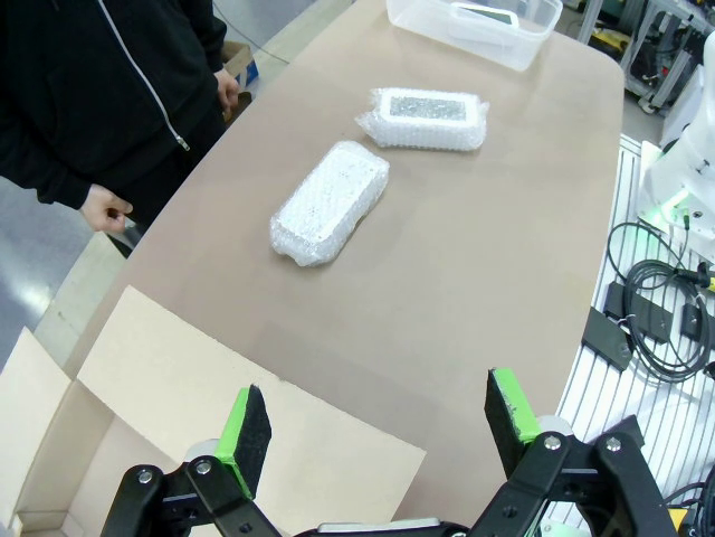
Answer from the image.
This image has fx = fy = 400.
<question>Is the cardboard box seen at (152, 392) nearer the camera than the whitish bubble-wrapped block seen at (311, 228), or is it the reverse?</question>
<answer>the cardboard box</answer>
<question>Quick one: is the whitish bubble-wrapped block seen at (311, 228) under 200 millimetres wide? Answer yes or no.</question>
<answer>yes</answer>
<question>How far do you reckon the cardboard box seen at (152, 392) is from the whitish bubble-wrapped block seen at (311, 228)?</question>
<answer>252 millimetres</answer>
